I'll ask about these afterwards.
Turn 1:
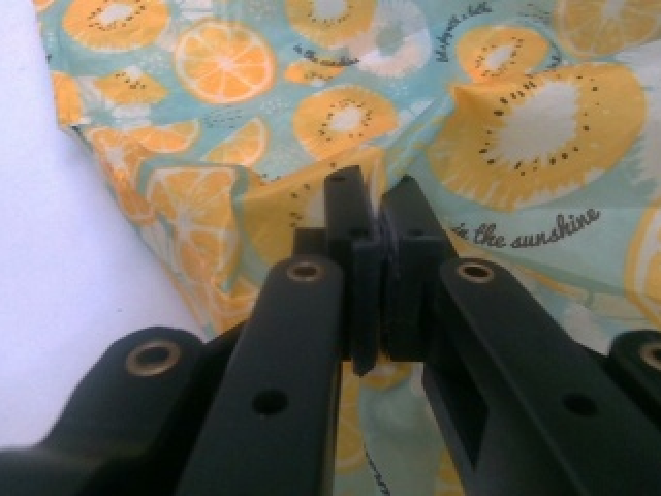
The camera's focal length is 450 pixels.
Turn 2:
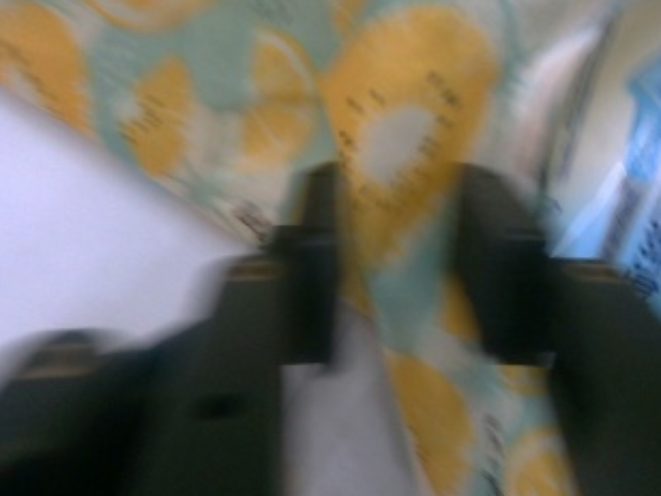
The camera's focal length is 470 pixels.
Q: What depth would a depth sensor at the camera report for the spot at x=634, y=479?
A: 46 millimetres.
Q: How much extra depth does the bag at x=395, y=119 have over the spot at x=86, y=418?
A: 51 millimetres.
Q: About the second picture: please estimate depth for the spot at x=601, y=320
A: 64 millimetres.
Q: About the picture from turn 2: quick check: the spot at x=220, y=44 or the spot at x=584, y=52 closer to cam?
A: The spot at x=584, y=52.
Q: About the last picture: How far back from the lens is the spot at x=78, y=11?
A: 140 millimetres.
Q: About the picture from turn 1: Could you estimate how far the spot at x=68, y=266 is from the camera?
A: 184 millimetres.
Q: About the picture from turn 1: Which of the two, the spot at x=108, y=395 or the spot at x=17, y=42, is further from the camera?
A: The spot at x=17, y=42.
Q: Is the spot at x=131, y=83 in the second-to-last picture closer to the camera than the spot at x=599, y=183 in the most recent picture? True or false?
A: False.
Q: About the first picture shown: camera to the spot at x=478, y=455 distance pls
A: 71 millimetres.
